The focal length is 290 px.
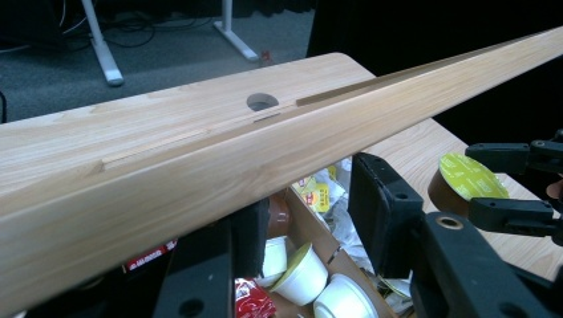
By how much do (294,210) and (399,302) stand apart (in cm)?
10.7

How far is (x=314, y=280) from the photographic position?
227 mm

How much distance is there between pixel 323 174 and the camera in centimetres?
28.4

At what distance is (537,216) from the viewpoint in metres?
0.166

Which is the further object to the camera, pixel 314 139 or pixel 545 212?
pixel 545 212

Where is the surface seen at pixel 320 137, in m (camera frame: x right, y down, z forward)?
(0.010, -0.005, 0.069)

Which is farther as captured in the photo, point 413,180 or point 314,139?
point 413,180

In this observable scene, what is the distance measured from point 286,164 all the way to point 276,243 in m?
0.183

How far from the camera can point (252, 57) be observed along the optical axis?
174.2 centimetres

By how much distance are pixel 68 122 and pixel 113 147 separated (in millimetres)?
76

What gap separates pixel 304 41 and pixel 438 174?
2003 mm

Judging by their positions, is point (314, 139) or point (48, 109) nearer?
point (314, 139)

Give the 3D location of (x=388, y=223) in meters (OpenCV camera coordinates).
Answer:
(0.028, 0.017, 0.075)

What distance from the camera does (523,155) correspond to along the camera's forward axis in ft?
0.695

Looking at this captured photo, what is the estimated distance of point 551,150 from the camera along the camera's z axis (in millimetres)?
201

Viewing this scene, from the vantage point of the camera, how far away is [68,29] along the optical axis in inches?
63.64

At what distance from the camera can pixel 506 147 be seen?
21.7cm

